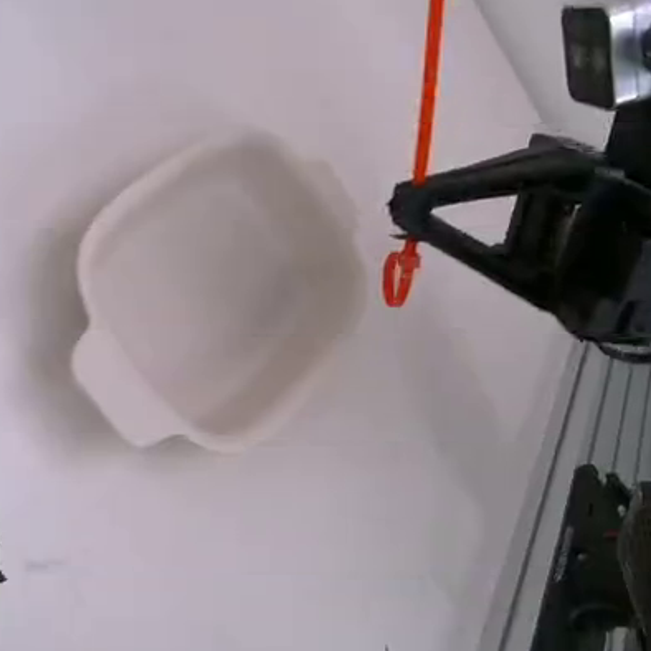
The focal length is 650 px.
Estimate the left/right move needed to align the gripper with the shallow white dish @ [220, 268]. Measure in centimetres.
Left by 5.4 centimetres
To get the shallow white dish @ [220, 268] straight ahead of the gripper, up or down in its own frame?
Down
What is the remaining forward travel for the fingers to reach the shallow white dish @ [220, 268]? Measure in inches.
11.7 inches
